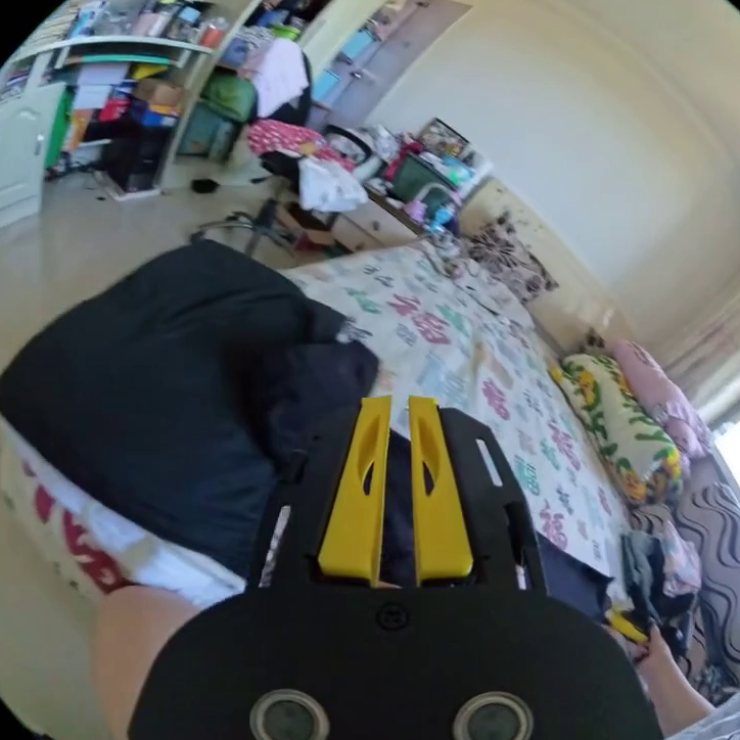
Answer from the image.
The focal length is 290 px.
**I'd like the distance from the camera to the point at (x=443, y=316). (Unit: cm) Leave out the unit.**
83.1

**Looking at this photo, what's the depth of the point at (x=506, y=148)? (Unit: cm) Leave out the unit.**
143.0

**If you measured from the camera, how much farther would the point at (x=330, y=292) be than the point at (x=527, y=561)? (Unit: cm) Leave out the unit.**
50.6

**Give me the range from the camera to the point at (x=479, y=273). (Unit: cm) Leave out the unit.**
137.9

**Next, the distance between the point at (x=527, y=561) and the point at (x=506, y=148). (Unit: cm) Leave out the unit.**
221.0

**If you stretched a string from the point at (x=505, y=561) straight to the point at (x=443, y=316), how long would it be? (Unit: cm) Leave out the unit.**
82.6

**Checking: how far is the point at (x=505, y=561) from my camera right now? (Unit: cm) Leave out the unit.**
5.4

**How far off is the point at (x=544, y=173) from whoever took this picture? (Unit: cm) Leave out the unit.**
139.9

